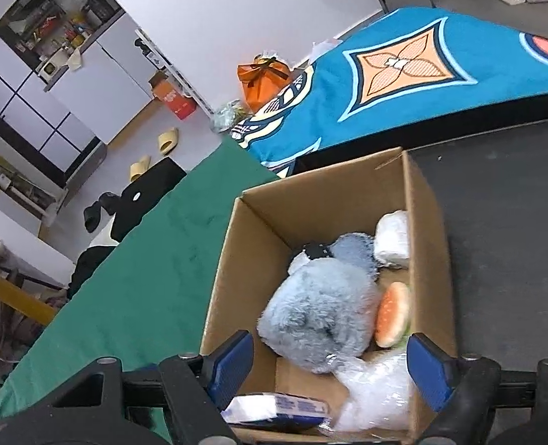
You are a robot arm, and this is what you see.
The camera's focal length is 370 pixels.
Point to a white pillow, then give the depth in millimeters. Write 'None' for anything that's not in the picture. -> None
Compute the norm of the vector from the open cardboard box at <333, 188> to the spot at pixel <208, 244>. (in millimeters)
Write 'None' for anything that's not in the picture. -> 253mm
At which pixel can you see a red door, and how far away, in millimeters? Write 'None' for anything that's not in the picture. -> None
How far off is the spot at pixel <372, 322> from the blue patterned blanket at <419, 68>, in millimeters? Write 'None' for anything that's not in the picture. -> 367mm
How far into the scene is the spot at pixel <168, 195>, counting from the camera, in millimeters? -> 650mm
